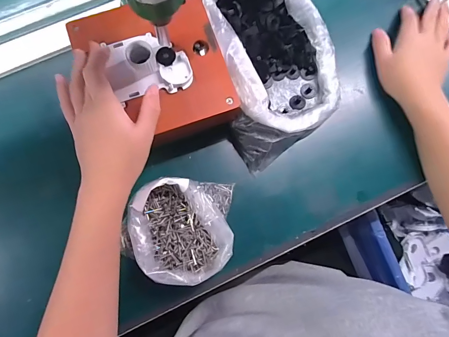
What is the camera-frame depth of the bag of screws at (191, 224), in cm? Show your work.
Edges: (122, 234), (234, 234)
Physical size across the line of sight ≈ 12.3 cm
Size in the image = 234 - 122 = 112 px
Focal length ≈ 320 px
Distance = focal length · physical size / size in the image = 320 · 12.3 / 112 = 35.1 cm
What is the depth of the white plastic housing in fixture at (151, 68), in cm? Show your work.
Edges: (108, 79), (187, 56)
Physical size across the line of sight ≈ 8.5 cm
Size in the image = √((187 - 108)² + (79 - 56)²) = 82 px
Distance = focal length · physical size / size in the image = 320 · 8.5 / 82 = 33.2 cm
